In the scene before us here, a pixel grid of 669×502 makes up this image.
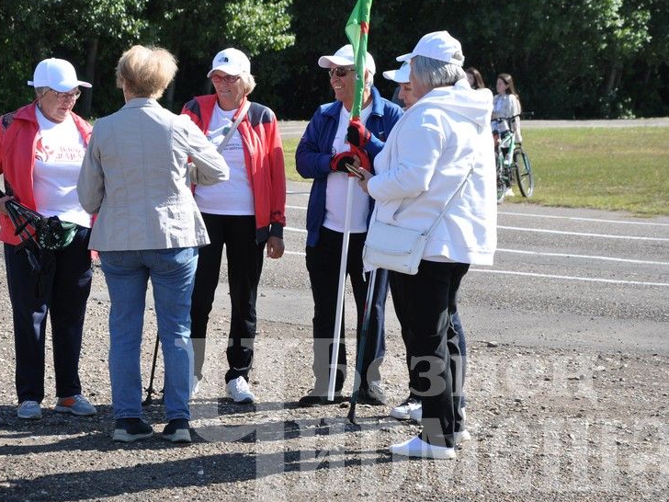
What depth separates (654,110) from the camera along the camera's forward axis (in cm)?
5391

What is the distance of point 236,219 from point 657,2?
46457 mm

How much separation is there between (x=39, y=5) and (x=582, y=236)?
75.6 feet

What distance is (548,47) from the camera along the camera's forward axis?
153 feet

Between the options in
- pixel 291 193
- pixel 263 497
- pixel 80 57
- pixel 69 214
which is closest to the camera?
pixel 263 497

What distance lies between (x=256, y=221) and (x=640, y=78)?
51356 mm

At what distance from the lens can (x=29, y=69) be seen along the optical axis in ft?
117

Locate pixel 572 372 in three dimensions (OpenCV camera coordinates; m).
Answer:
(1.54, 0.79, 7.18)

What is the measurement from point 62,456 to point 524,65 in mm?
44192

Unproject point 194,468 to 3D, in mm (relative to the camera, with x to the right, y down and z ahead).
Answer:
(-662, 1026, 5248)

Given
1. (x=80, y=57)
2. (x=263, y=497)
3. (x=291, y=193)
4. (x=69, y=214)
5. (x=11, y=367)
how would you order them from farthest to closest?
1. (x=80, y=57)
2. (x=291, y=193)
3. (x=11, y=367)
4. (x=69, y=214)
5. (x=263, y=497)

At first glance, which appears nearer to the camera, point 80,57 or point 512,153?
point 512,153

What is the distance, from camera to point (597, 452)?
5.56m

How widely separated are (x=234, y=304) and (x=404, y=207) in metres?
1.62

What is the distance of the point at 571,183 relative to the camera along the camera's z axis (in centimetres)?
2009

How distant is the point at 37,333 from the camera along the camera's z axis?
19.7ft

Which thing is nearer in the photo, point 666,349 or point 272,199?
point 272,199

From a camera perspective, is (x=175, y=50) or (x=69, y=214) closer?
(x=69, y=214)

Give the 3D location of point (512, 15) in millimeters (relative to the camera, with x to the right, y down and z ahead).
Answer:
(7009, -9292, 43866)

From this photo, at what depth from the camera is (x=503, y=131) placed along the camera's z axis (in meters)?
17.2

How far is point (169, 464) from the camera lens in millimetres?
5283

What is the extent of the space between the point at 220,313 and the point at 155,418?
107 inches

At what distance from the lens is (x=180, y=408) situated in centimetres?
565
